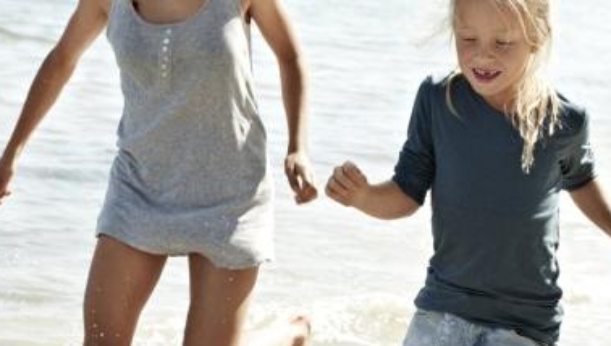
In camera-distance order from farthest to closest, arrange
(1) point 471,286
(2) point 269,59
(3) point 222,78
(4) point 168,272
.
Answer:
(2) point 269,59 → (4) point 168,272 → (3) point 222,78 → (1) point 471,286

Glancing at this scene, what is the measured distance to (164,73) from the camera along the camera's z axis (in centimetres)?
429

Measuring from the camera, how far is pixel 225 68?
14.1ft

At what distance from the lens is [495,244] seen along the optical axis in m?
3.65

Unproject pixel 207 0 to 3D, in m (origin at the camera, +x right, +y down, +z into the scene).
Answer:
(-0.27, -0.48, 4.33)

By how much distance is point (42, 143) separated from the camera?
11747 millimetres

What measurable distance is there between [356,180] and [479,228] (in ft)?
1.02

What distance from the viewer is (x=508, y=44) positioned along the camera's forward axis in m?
3.65

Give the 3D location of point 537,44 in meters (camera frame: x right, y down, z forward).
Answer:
(0.55, -0.30, 3.70)

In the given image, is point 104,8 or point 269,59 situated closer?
point 104,8

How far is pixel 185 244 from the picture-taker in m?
4.33

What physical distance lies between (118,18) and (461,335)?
4.58ft

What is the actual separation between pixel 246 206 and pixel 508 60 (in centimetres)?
105

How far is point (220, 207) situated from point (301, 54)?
1.72 ft

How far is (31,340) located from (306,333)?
1.85m

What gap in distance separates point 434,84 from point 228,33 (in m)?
0.76

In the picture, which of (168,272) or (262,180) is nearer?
(262,180)

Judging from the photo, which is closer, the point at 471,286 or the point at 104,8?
the point at 471,286

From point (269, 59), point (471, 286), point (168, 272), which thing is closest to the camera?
point (471, 286)

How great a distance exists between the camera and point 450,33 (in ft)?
12.4

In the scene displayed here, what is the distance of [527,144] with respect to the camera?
3.64m

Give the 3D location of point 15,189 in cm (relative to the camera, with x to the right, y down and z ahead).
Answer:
(-183, 11, 985)

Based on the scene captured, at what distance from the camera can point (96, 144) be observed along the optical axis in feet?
39.3
